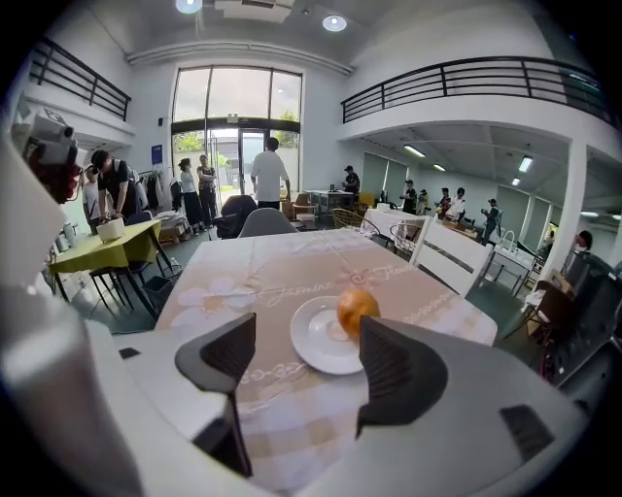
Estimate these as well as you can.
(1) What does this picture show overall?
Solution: A fisheye view from a gripper shows a round fruit and a dish on a covered table, in a large, bright room with people in the background.
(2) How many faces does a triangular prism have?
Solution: A triangular prism has five faces.
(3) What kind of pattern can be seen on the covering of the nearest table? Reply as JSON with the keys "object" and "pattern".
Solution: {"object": "table covering", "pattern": "flowers, checks and lettering"}
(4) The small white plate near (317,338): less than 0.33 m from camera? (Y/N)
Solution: Y
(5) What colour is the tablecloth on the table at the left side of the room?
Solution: It is yellowish green.
